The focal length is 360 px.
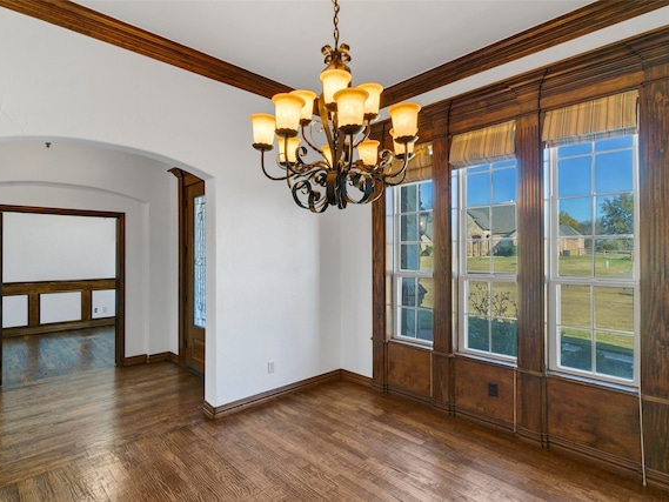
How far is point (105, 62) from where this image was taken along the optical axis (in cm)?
280

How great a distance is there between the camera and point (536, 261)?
123 inches

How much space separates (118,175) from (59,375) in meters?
2.82

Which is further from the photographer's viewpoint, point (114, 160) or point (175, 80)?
point (114, 160)

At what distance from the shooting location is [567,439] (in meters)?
2.93

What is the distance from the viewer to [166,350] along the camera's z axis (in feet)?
18.0

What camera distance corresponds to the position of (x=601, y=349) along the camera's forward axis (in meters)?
2.91

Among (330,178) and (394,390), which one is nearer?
(330,178)

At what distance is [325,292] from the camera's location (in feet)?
14.8

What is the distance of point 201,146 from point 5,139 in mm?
1425

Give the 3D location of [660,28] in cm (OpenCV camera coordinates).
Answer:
(217, -148, 250)

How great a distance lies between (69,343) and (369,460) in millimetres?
6342

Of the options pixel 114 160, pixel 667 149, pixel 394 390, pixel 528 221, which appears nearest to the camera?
pixel 667 149

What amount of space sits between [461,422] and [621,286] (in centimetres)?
180

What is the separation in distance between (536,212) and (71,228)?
9.34m

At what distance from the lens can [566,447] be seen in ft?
9.59

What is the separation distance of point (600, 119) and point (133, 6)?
3.55m

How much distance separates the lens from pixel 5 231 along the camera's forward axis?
7.38 metres

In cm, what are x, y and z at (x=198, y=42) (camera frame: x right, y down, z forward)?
(-118, -179, 306)

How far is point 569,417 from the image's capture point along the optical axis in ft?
9.62

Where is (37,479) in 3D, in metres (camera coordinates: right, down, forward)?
(-2.11, 1.62, 2.48)

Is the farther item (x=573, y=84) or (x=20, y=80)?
(x=573, y=84)

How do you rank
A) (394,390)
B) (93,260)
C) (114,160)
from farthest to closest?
1. (93,260)
2. (114,160)
3. (394,390)
